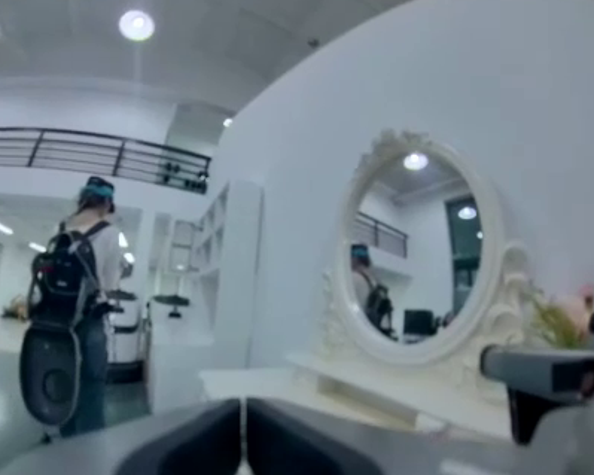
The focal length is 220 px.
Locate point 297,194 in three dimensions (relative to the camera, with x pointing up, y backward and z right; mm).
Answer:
(237, -1264, 3)

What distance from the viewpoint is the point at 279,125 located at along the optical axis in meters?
1.676

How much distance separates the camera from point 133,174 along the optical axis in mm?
2939

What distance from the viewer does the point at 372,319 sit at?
2.273 feet

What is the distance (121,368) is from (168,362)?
1.368 m

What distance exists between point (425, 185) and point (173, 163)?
3.822m

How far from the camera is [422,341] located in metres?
0.523

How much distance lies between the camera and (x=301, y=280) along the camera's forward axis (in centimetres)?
105.5

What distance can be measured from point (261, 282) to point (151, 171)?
3.025m

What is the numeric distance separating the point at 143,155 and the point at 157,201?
0.938 m

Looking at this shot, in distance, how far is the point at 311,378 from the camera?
0.614m

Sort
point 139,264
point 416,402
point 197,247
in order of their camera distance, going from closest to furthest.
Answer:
point 416,402
point 197,247
point 139,264

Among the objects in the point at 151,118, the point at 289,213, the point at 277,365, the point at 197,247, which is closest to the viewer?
the point at 277,365

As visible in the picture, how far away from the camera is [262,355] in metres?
1.142

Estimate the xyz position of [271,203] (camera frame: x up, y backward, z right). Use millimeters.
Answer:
(227, -1490, -160)

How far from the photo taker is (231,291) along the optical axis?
1.297 m

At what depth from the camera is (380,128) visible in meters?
0.874

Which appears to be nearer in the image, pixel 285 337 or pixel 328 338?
pixel 328 338

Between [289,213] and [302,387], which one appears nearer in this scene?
[302,387]

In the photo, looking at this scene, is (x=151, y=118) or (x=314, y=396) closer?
(x=314, y=396)

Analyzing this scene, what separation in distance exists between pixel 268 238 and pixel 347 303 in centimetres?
78.4

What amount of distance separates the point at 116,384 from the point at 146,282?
1396 mm

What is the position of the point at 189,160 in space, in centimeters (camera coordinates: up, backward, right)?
(144.3, -366.6, -180.6)
